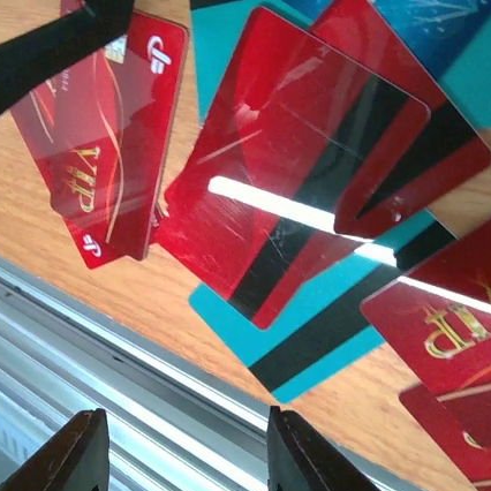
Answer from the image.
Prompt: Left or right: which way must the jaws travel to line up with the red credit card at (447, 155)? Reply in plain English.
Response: With the gripper as reference, the red credit card at (447, 155) sits to the right.

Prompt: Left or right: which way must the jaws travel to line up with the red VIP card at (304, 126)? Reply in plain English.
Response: With the gripper as reference, the red VIP card at (304, 126) sits to the right.

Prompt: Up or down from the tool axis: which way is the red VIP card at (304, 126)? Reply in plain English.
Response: In the gripper's own frame, pointing straight at the red VIP card at (304, 126) requires the gripper to move up.

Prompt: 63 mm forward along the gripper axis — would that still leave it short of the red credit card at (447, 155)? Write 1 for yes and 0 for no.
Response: 0

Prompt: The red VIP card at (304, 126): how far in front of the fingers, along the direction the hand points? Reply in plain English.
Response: The axial distance from the jaws to the red VIP card at (304, 126) is 0.059 m.

